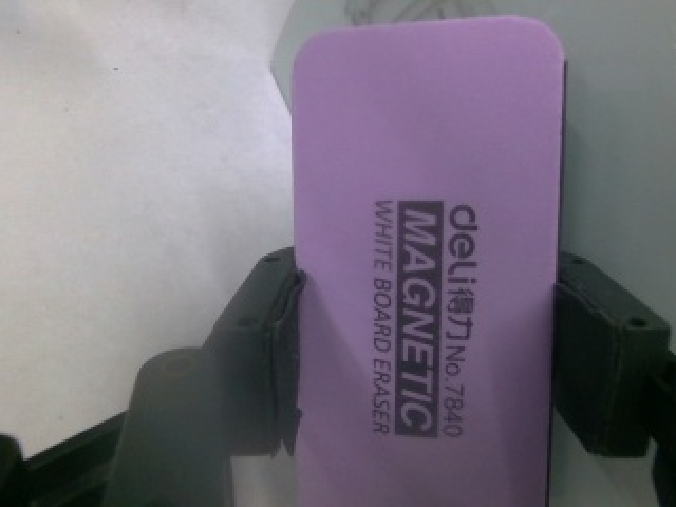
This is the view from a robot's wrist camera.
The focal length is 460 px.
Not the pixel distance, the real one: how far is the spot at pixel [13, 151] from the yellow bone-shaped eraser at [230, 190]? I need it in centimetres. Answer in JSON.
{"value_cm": null}

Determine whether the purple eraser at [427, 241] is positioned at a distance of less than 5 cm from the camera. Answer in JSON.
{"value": false}

